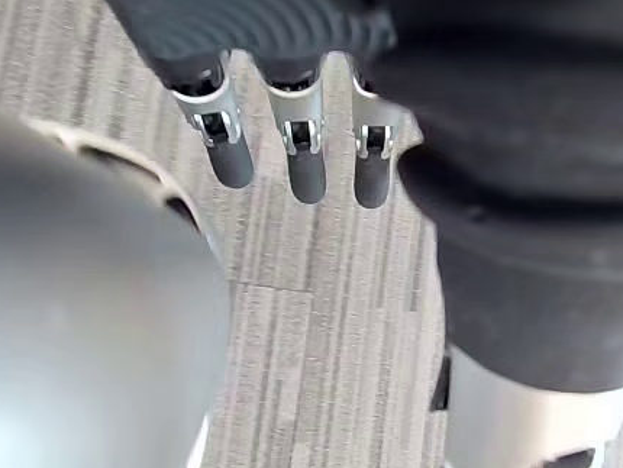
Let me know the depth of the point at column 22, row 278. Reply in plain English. That's 0.086 m.
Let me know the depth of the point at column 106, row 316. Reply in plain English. That's 0.106 m.
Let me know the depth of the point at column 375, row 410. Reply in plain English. That's 0.676 m.
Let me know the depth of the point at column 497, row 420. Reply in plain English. That's 0.082 m.
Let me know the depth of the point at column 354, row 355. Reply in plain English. That's 0.666 m.
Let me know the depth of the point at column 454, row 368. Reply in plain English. That's 0.088 m.
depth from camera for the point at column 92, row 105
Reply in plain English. Its depth is about 0.546 m.
